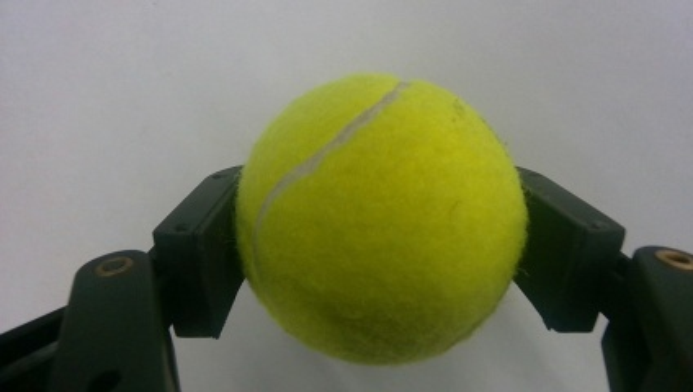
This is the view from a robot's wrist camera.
the yellow-green tennis ball seen at x=381, y=213 width across = 6 cm.
